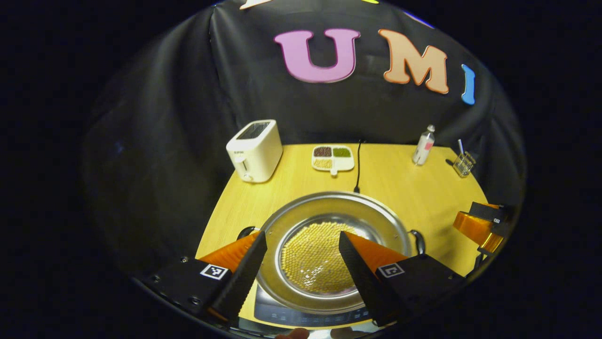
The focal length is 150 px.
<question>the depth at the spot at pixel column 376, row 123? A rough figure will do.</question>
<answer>56 cm</answer>
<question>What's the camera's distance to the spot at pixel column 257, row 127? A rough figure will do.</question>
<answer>52 cm</answer>
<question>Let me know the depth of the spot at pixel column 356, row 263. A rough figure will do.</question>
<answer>9 cm</answer>
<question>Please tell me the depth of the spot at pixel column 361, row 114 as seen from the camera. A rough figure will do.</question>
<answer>55 cm</answer>
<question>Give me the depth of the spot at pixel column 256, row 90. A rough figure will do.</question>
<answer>55 cm</answer>
